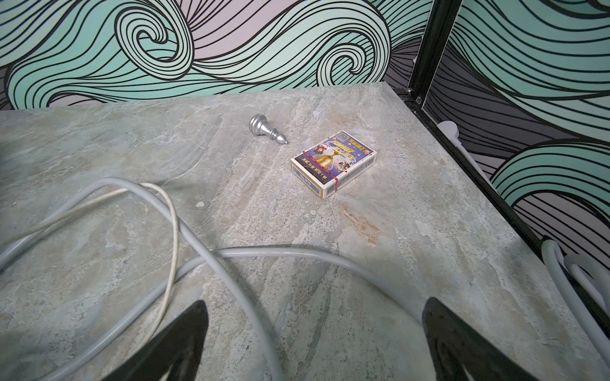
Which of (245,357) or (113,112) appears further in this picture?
(113,112)

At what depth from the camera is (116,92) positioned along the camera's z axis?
1.288ft

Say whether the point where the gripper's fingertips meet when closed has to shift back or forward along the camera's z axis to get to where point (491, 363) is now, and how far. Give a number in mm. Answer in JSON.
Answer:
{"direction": "back", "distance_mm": 34}

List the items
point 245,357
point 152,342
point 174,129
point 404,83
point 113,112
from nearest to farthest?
point 152,342 → point 245,357 → point 174,129 → point 113,112 → point 404,83

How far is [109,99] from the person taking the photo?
39.8 cm

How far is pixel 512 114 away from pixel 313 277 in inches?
12.14

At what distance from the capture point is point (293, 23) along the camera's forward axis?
365mm

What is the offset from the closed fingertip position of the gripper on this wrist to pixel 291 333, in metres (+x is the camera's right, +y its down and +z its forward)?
(-0.014, 0.048, 0.060)

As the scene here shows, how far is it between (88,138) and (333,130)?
352 millimetres

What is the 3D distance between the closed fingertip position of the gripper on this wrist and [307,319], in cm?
7.8

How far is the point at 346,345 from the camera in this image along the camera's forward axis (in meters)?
0.15

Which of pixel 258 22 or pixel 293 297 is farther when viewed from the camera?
pixel 258 22

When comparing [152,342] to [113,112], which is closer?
[152,342]

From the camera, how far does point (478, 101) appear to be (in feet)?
1.02

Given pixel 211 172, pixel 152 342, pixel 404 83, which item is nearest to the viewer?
pixel 152 342

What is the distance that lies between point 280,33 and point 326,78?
113 millimetres

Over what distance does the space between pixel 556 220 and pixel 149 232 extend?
418 mm

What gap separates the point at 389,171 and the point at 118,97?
49.4 centimetres

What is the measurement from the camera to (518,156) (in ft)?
0.86

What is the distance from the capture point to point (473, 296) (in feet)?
0.57

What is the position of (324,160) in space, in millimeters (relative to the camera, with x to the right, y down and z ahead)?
(16, -30, 253)

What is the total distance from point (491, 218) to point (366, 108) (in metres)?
0.23

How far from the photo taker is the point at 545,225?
23.7cm

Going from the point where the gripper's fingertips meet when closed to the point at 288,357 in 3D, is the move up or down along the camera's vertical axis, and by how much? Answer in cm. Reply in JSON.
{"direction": "down", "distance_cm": 5.8}

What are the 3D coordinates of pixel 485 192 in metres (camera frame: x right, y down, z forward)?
(0.225, 0.005, 0.276)

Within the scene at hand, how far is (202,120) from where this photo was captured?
340 millimetres

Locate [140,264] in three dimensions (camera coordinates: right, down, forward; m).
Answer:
(-0.148, 0.062, 0.186)
